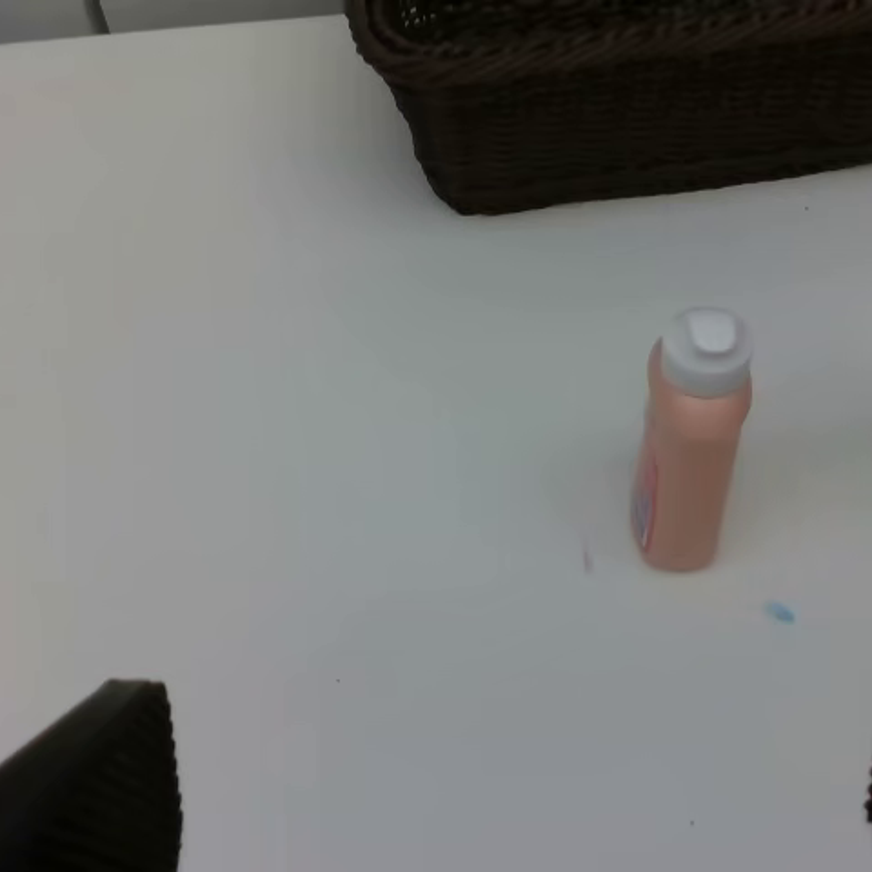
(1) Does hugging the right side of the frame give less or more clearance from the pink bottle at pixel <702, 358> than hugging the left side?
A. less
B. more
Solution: A
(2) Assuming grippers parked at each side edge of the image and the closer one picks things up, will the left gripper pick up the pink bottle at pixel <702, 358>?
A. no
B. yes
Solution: A
